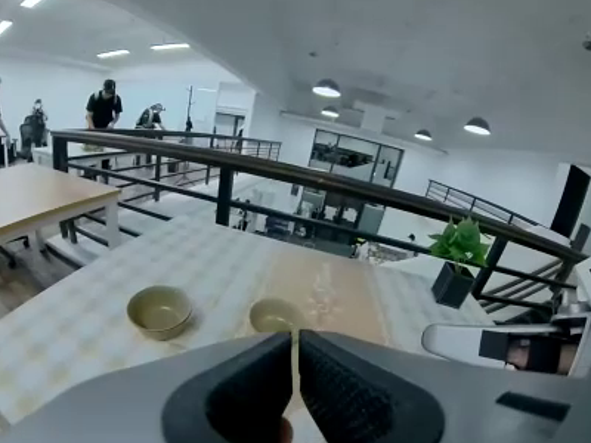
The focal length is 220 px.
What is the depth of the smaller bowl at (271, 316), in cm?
44.8
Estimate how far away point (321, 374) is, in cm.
8.4
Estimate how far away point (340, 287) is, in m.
0.62
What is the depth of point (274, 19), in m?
2.79
